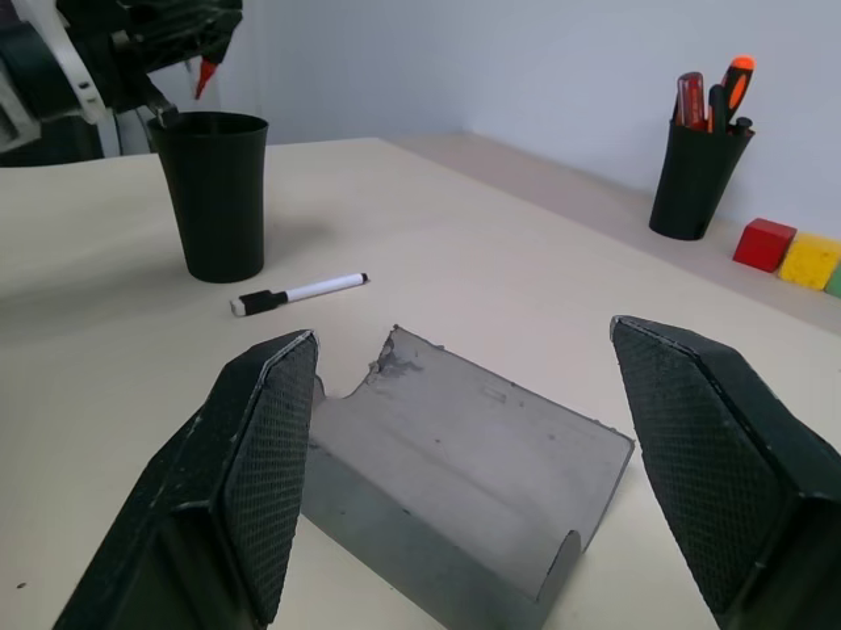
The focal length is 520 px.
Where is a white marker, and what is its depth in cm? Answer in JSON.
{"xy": [264, 301], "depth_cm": 37.6}
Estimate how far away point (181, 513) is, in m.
0.057
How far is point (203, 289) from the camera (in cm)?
39.5
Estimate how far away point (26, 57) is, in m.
0.257
